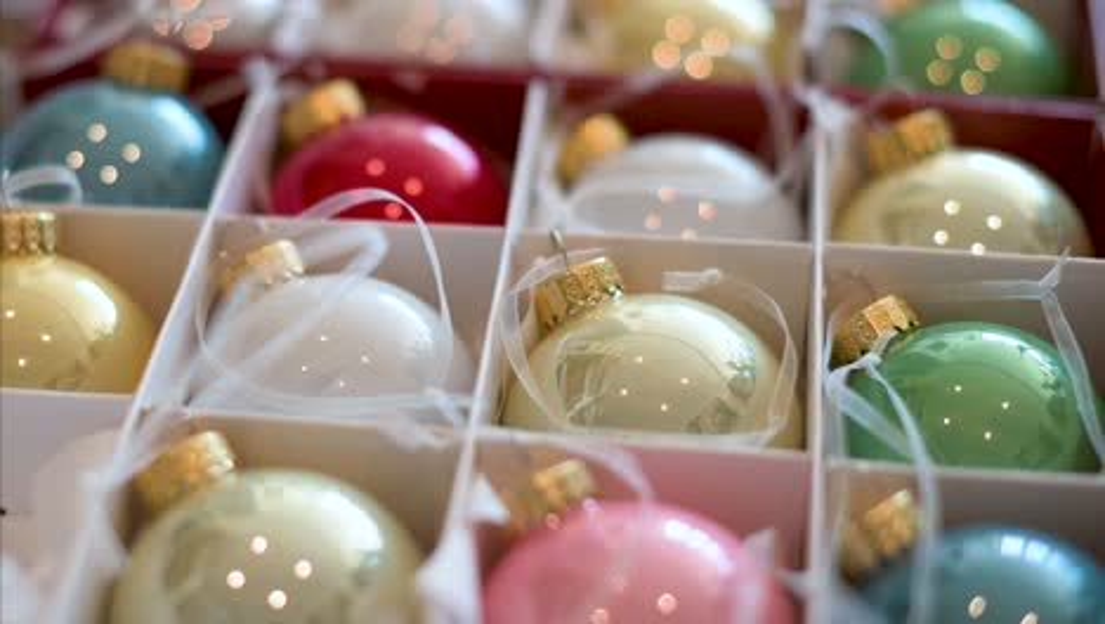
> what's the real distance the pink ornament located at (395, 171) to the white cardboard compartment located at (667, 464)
4.5 inches
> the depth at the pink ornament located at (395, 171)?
25.3 inches
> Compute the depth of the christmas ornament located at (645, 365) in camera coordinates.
22.6 inches
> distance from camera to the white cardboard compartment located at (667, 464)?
22.4 inches
